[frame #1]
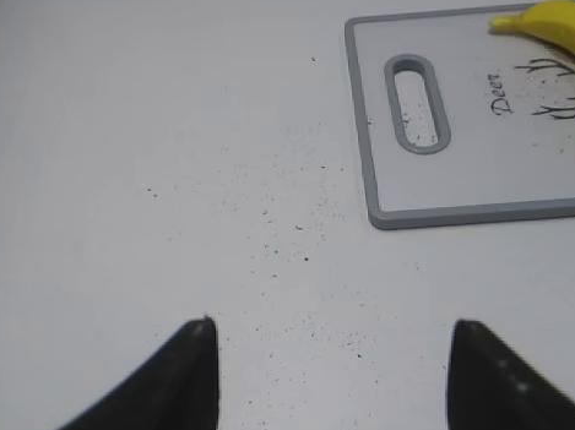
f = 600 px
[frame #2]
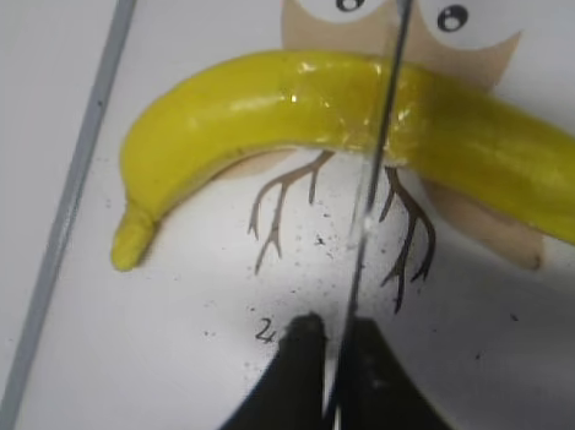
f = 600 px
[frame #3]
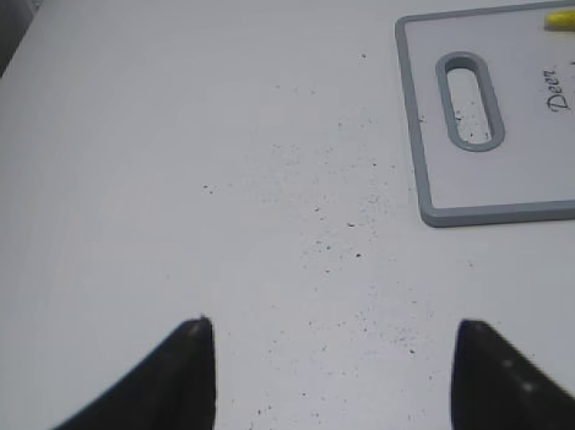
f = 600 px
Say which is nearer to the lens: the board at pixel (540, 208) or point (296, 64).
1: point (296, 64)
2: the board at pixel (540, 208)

2

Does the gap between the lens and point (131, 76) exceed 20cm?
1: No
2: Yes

2

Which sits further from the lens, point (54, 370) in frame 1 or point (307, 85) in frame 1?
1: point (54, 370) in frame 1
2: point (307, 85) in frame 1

2

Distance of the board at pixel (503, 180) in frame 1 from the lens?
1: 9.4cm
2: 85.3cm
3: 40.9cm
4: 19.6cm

3

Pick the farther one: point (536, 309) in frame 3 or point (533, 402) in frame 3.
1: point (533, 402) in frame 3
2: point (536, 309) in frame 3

2

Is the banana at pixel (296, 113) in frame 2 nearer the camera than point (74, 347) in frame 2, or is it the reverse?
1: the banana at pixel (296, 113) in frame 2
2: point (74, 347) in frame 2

1

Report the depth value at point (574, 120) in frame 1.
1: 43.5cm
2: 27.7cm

1

